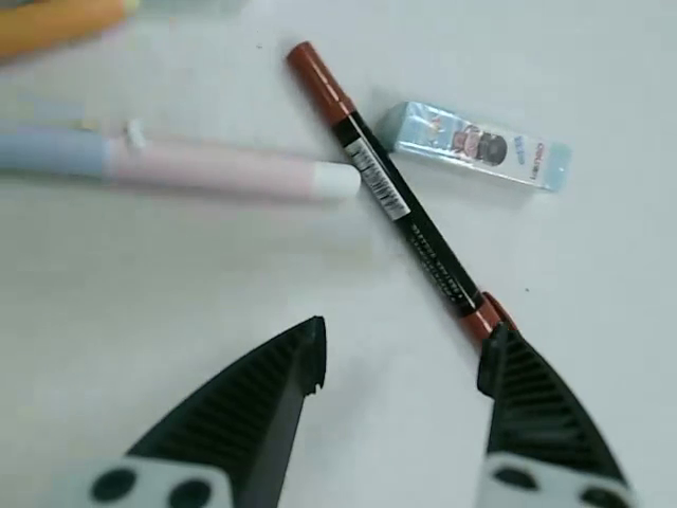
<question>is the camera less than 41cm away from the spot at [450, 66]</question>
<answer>Yes</answer>
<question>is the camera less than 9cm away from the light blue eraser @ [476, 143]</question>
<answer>No</answer>
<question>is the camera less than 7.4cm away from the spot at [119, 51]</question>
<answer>No</answer>
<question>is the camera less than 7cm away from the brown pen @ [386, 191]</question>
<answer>No</answer>
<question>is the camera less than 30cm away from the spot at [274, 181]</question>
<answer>Yes</answer>
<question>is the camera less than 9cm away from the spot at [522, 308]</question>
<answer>No</answer>
